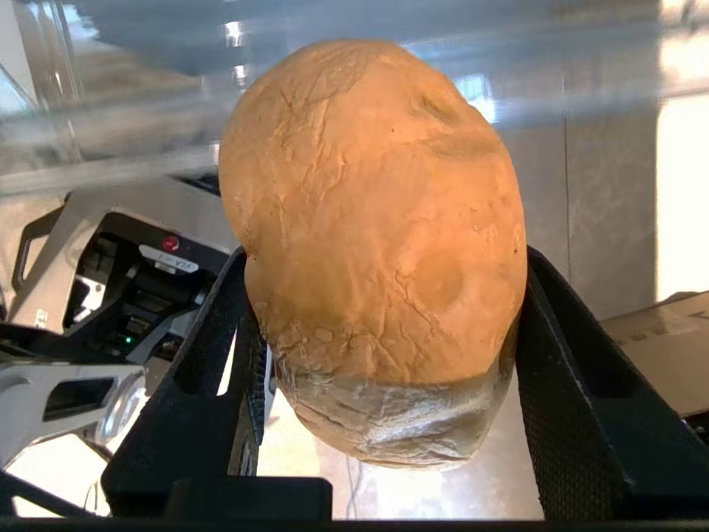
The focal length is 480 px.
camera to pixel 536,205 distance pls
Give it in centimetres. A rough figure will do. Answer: 107 centimetres
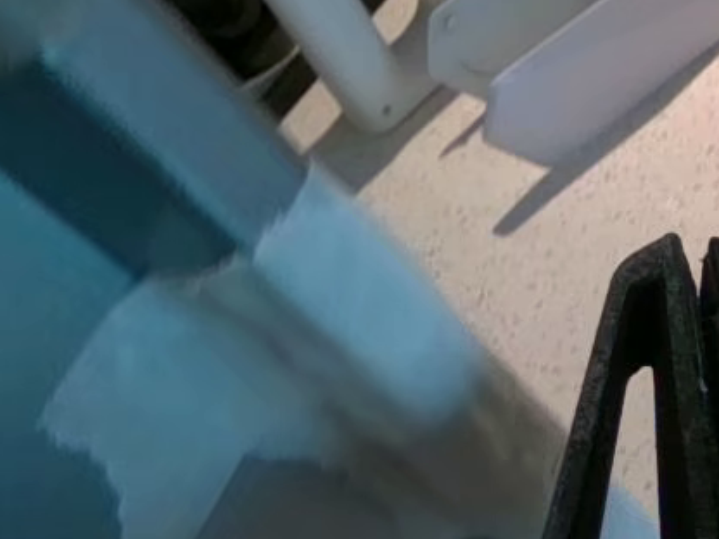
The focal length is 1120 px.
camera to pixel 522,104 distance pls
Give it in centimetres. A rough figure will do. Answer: 51 centimetres
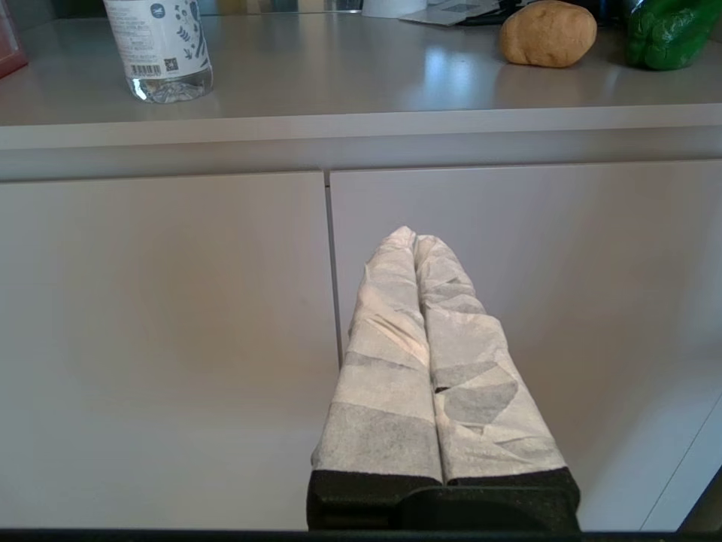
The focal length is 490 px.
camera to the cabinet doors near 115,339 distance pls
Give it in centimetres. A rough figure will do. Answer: 49 centimetres
